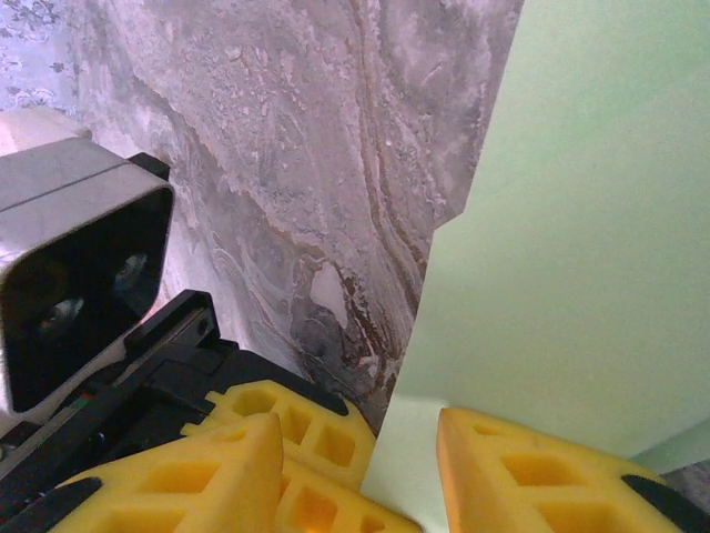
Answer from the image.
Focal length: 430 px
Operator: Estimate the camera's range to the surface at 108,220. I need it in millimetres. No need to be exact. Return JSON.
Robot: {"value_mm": 85}
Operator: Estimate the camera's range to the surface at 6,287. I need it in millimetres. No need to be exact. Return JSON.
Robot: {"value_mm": 69}
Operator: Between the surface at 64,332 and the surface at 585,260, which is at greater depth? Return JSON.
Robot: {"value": "surface at 64,332"}
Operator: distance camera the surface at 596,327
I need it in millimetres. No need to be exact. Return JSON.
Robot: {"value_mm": 70}
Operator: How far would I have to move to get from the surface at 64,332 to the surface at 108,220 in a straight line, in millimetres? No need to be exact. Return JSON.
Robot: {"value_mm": 28}
